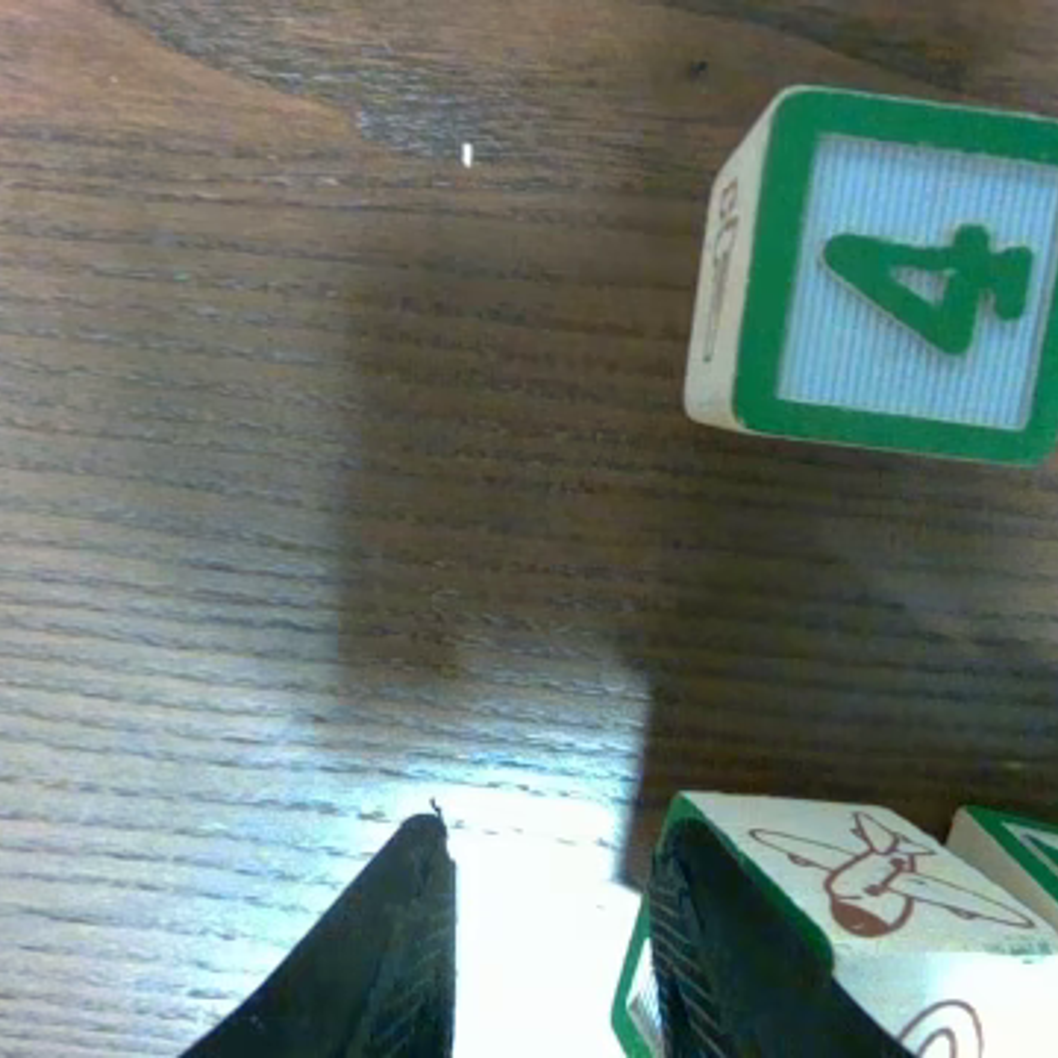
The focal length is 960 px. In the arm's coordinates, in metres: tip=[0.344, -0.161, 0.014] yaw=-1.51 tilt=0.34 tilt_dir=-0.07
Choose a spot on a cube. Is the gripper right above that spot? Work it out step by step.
Cube: pixel (906, 216)
Where the gripper would land: (539, 777)
Gap right in the image ~ 0.030 m
Gap up in the image ~ 0.062 m
Image right, in the arm's axes = (cos(yaw), sin(yaw)) = (cos(-1.51), sin(-1.51)) = (0.061, -0.998)
Image up, in the arm's axes = (-sin(yaw), cos(yaw)) = (0.998, 0.061)
Move = gap right * image right + gap up * image up = 0.030 * (0.061, -0.998) + 0.062 * (0.998, 0.061) = (0.064, -0.026) m
Target = tip + move = (0.344, -0.161) + (0.064, -0.026) = (0.408, -0.187) m
Length of the move = sqrt(0.064**2 + (-0.026)**2) = 0.069 m
Lined up (within 0.02 m)? 0.069 >= 0.02, so no
